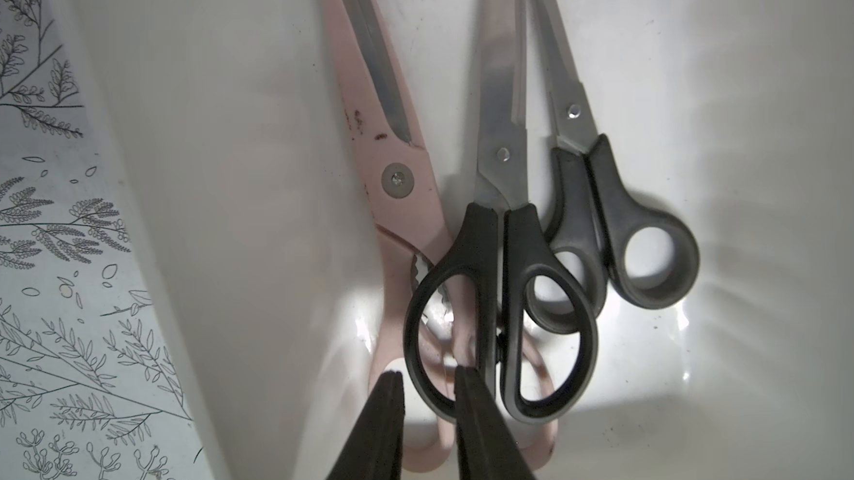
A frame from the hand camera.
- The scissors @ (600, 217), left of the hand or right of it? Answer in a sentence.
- Horizontally, the scissors @ (600, 217) are offset from the gripper to the right.
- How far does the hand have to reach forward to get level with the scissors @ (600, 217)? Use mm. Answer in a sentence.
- The fingertips would come level with the scissors @ (600, 217) after a forward move of 39 millimetres.
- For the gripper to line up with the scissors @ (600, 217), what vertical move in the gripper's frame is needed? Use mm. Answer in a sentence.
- To bring the jaws onto the scissors @ (600, 217) vertically in the wrist view, the gripper should travel 29 millimetres up.
